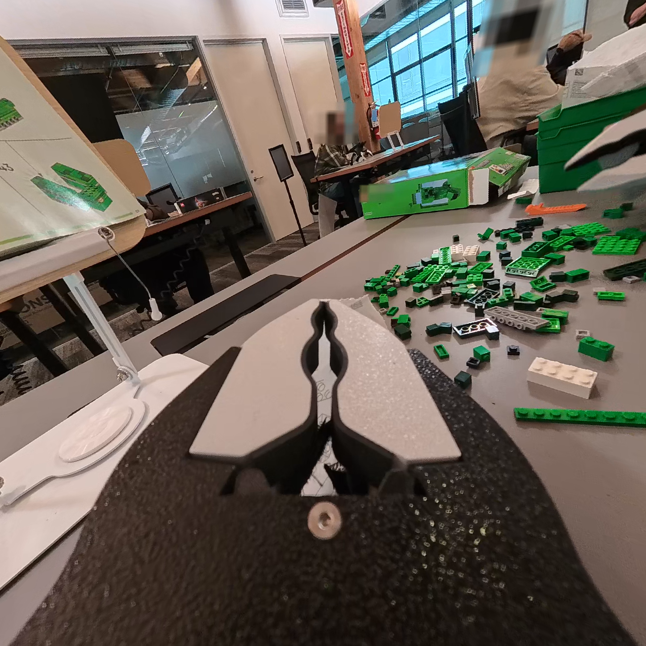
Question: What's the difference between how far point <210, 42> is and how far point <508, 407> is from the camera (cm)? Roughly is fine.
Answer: 317 centimetres.

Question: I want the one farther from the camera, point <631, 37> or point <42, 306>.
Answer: Point <42, 306> is the farther one.

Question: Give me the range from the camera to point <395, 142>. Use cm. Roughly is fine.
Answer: It's roughly 269 centimetres from the lens.

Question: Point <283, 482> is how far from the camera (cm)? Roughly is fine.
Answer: Close to 18 centimetres.

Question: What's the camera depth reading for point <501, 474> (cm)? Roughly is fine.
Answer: The camera is 6 centimetres from point <501, 474>.

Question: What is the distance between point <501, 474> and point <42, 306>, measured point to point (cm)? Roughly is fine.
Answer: Estimated: 414 centimetres.

